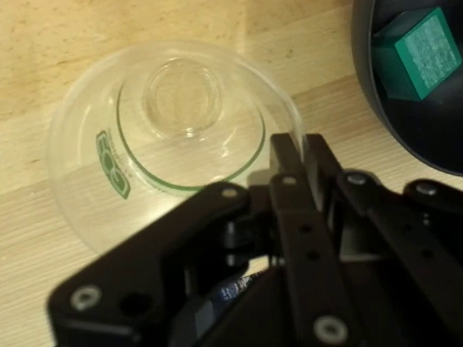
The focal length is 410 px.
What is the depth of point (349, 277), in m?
0.088
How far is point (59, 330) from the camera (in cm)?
7.4
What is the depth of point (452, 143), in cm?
25.4
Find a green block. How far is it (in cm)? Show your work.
Pixel: (415, 51)
Edge pixels: (398, 16), (430, 92)
Size in pixels = √((430 - 398)² + (92 - 16)²) = 82 px
Physical size ≈ 4.9 cm
Distance = focal length × physical size / size in pixels = 410 × 4.9 / 82 = 24.5 cm
